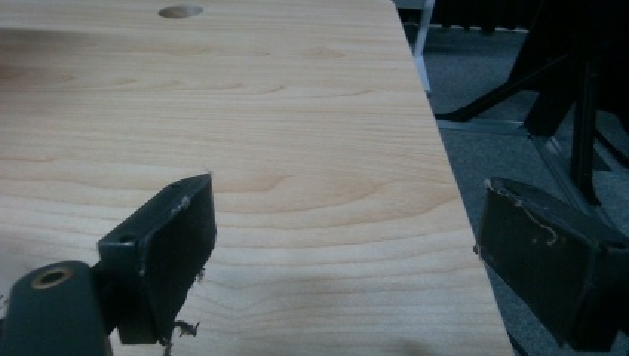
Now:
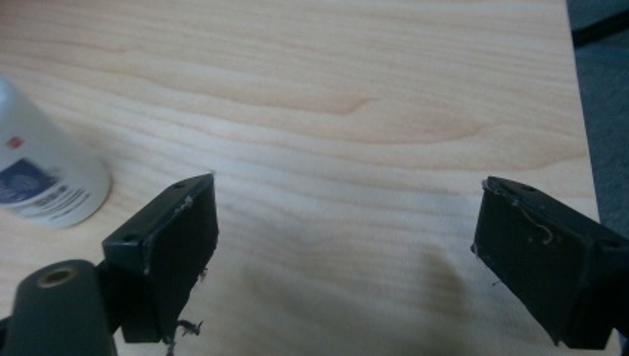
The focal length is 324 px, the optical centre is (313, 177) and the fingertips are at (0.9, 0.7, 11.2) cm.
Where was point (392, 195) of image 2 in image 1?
[313, 252]
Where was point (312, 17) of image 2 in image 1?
[231, 116]
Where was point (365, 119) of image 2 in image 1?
[284, 192]
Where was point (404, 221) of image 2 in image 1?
[326, 273]
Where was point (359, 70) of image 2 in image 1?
[275, 154]
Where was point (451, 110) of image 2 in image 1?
[354, 176]
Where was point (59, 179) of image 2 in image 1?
out of view
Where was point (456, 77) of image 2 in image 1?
[354, 151]
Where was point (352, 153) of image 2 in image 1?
[275, 222]
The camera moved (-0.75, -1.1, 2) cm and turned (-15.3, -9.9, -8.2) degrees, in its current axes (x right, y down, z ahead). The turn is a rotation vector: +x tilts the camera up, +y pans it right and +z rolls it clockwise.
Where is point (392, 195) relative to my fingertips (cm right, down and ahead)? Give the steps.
Match in image 1: (313, 252)
Lens distortion: small
With the camera's turn undone = (313, 252) rotated by (15.3, 9.9, 8.2) degrees = (364, 168)
Disparity in x = 364 - 392 = -28 px
Pixels from centre = 364 - 313 = 51 px
Depth = (focal length · move right - pixels from centre · move ahead) / disparity = (324 · (-0.75) - 51 · 2) / (-28) = (-243 - 102) / (-28) = -345 / (-28) = 12.3 cm
Right of the camera = (x - centre x) · depth / focal length = (392 - 313) · 12.3 / 324 = 3.0 cm
Down from the camera = (y - centre y) · depth / focal length = (195 - 177) · 12.3 / 324 = 0.7 cm
From the fingertips = (right, down, depth) - fingertips = (3.0, 0.7, 12.3) - (0.9, 0.7, 11.2) = (2.1, 0.0, 1.1) cm
If I closed now, would that point be between the fingertips? maybe
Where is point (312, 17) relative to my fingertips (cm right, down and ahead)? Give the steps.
Match in image 1: (231, 116)
Lens distortion: small
With the camera's turn undone = (231, 116) rotated by (15.3, 9.9, 8.2) degrees = (300, 14)
Disparity in x = 300 - 312 = -12 px
Pixels from centre = 300 - 313 = -13 px
Depth = (focal length · move right - pixels from centre · move ahead) / disparity = (324 · (-0.75) - (-13) · 2) / (-12) = (-243 - (-26)) / (-12) = -217 / (-12) = 18.1 cm
Right of the camera = (x - centre x) · depth / focal length = (312 - 313) · 18.1 / 324 = -0.1 cm
Down from the camera = (y - centre y) · depth / focal length = (17 - 177) · 18.1 / 324 = -8.9 cm
From the fingertips = (right, down, depth) - fingertips = (-0.1, -8.9, 18.1) - (0.9, 0.7, 11.2) = (-1.0, -9.6, 6.9) cm
If I closed now, would that point be between the fingertips? no
